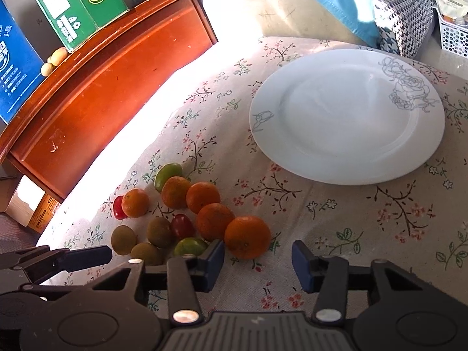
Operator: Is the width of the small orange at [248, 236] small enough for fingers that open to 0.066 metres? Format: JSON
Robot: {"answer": true}
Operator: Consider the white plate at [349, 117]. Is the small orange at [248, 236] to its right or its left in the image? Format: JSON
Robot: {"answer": "left"}
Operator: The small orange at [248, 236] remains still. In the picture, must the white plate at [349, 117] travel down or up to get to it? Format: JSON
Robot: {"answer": "down"}
